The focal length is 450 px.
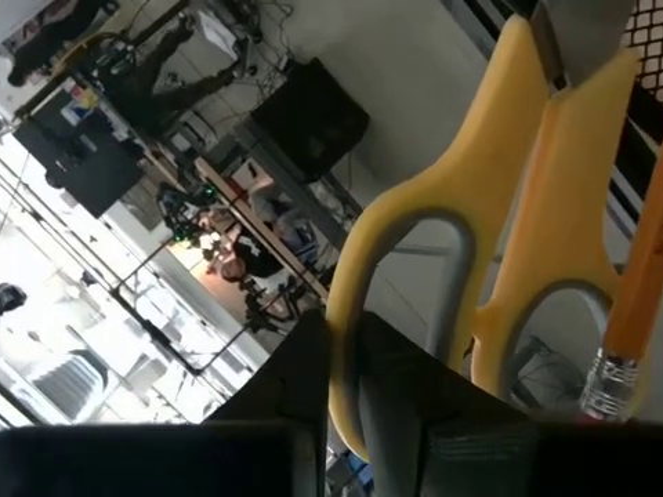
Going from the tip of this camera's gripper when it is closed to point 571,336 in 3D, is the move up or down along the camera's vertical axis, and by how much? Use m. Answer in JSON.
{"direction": "down", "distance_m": 0.465}

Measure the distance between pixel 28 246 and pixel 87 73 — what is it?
1.87 meters

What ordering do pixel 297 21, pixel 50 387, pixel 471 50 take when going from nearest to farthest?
pixel 471 50 → pixel 297 21 → pixel 50 387

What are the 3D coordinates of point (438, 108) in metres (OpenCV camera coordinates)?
(0.437, -0.578, 1.882)

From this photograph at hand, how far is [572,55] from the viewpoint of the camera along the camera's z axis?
0.09 meters

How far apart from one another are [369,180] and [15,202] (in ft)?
9.62

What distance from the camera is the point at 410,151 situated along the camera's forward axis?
2.34m

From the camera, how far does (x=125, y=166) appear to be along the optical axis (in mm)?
2709

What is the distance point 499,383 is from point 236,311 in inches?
139.48

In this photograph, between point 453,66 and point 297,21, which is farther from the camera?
point 297,21

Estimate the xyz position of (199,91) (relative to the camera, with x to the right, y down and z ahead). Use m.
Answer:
(-0.900, -1.065, 2.986)

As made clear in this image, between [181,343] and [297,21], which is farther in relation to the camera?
[181,343]

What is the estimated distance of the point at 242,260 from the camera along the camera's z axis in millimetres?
3473

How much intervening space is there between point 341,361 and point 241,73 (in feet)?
10.58

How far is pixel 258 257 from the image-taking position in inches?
135.06

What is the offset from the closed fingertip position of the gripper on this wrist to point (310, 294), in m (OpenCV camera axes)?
(-0.153, 0.293, 2.914)

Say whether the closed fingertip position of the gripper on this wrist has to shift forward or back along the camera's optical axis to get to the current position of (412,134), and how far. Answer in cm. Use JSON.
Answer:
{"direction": "forward", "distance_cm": 209.8}

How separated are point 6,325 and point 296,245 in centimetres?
250.2

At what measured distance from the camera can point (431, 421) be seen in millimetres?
59

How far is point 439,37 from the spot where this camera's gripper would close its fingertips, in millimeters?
1670

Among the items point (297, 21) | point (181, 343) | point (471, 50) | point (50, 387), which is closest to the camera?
point (471, 50)

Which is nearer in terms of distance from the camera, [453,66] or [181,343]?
[453,66]

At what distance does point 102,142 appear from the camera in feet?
8.57

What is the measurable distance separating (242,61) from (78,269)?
2.17 metres

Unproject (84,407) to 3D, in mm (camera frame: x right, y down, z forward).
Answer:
(-1746, 1129, 3021)

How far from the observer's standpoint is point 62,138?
253.8cm

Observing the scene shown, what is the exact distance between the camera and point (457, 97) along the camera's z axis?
1.73m
